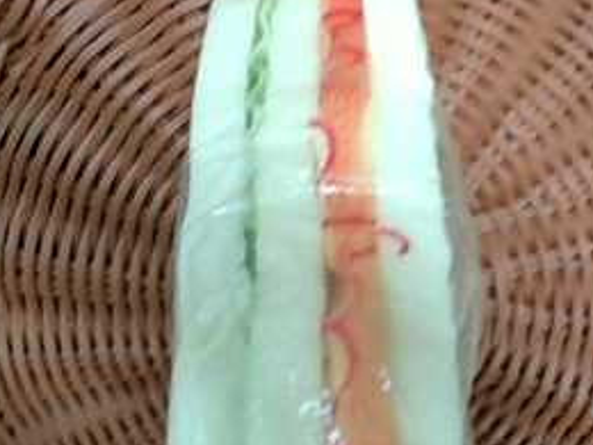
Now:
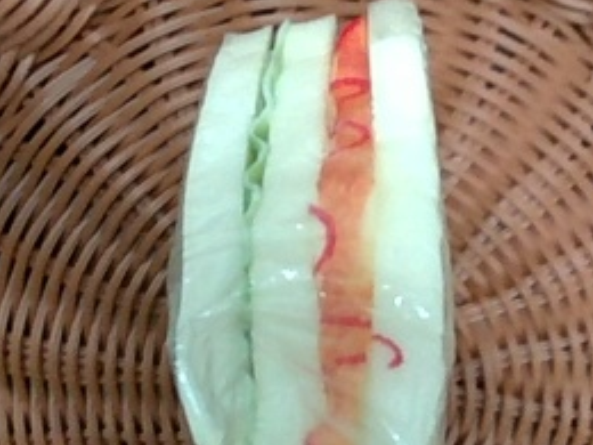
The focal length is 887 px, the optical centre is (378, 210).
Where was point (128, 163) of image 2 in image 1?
[146, 86]
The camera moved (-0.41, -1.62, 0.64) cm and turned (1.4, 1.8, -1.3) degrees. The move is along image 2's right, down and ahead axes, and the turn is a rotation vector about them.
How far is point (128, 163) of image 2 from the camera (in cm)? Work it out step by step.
In image 1: (146, 86)
Lens distortion: small
Corrected for the turn = (146, 86) rotated by (-1.4, -1.8, 1.3) degrees = (119, 101)
Shift in y = 101 - 163 = -62 px
Pixels from centre = 101 - 210 = -109 px
Depth = (focal length * move down - pixels from centre * move ahead) / shift = (887 * (-1.62) - (-109) * 0.64) / (-62) = (-1436.94 - (-69.76)) / (-62) = -1367.18 / (-62) = 22.1 cm
